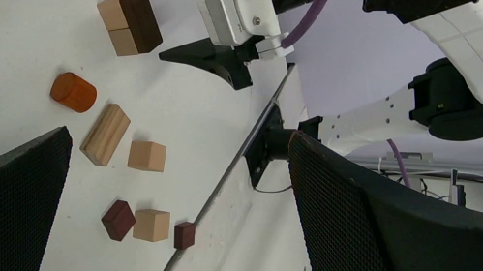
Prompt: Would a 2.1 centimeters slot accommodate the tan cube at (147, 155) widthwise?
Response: No.

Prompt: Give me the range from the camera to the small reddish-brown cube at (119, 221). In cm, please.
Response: ~39.4 centimeters.

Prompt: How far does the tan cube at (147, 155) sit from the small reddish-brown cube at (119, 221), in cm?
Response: ~7.4 centimeters.

